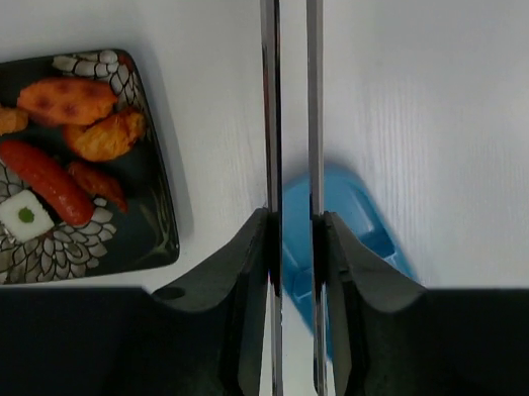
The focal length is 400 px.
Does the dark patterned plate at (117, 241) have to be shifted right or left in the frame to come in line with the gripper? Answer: right
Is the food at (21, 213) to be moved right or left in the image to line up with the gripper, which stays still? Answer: right
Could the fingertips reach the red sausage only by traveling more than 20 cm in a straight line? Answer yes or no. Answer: yes
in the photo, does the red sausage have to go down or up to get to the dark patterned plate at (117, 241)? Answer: down
